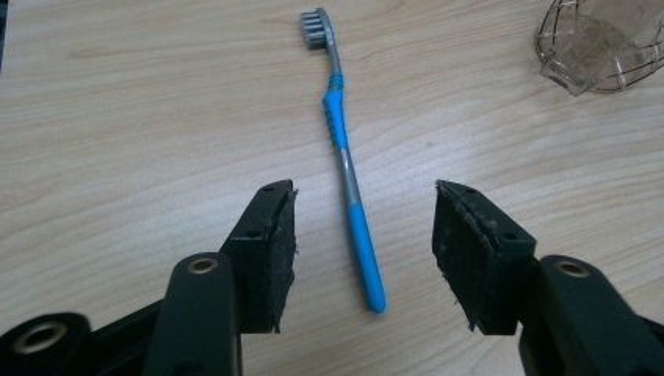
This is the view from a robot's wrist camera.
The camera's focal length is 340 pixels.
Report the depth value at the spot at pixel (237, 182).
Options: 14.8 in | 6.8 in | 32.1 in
6.8 in
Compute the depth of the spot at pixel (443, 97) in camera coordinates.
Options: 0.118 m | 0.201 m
0.201 m
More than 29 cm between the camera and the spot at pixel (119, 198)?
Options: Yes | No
No
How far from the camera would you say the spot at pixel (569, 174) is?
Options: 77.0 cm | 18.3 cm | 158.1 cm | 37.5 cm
18.3 cm
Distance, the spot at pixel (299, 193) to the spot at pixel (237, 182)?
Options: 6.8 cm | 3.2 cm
3.2 cm
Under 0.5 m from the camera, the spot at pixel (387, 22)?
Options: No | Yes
Yes
